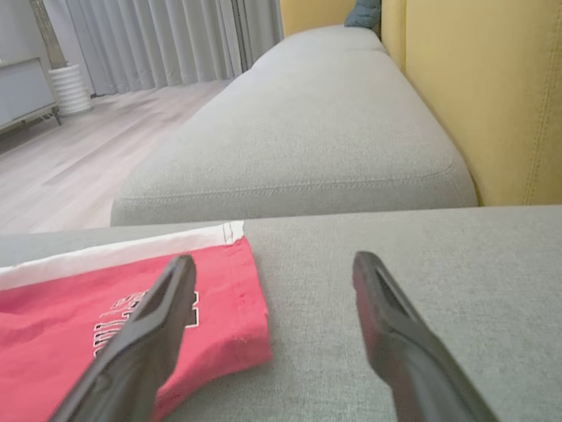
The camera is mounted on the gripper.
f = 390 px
Ranking pixel x=277, y=344 and pixel x=81, y=222 by depth, the farther comes out as pixel x=81, y=222.
Pixel x=11, y=219 sits 1458 millimeters from the camera.
Pixel x=505, y=3 appears at a camera distance of 466 millimeters.
The depth of pixel x=130, y=204 is 598 millimeters.
Seen from the camera, of pixel x=399, y=336 and pixel x=506, y=130 the further one is pixel x=506, y=130.
The vector from pixel x=130, y=204 to pixel x=399, y=336 has a length of 581 millimeters.
Measured point to point, pixel x=277, y=344 and pixel x=81, y=222 are 1314 millimeters apart.
